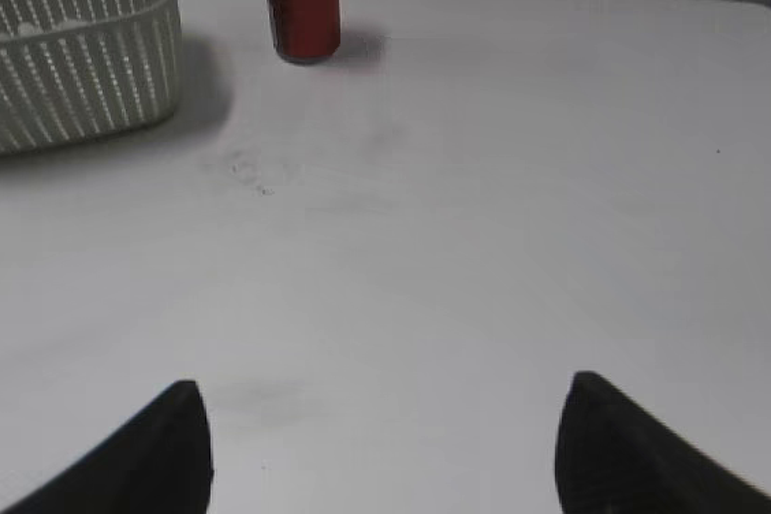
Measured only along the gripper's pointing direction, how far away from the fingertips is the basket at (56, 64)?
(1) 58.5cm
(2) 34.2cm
(2) 34.2cm
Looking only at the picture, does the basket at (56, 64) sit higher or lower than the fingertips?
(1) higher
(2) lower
(1) higher
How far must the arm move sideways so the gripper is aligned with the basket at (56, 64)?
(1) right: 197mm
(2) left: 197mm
(2) left: 197mm
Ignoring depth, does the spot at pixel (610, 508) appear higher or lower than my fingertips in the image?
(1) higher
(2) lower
(2) lower
